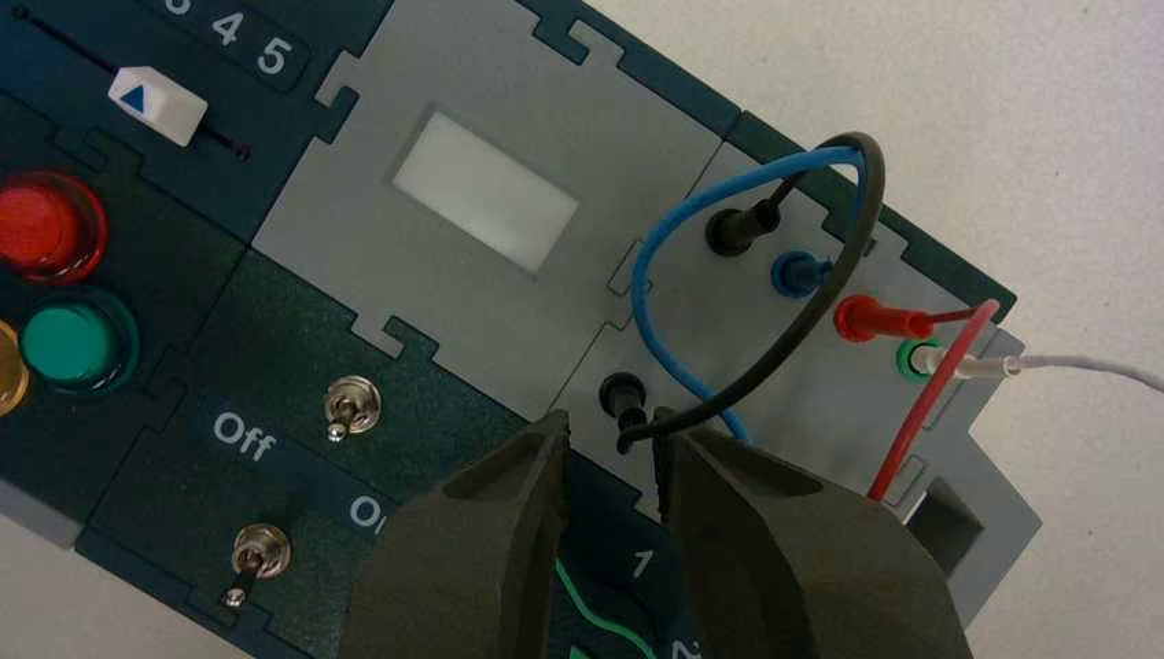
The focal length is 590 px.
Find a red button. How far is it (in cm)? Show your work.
Position in the image: (54, 232)
Edge pixels: (53, 173), (53, 283)
Span in the image = 283 − 173 = 110 px
Actual span ≈ 3.1 cm
Distance = focal length × actual span ÷ span in the image = 590 × 3.1 ÷ 110 = 16.6 cm
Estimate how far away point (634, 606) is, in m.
0.174
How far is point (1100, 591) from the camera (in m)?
0.269
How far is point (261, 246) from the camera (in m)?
0.168
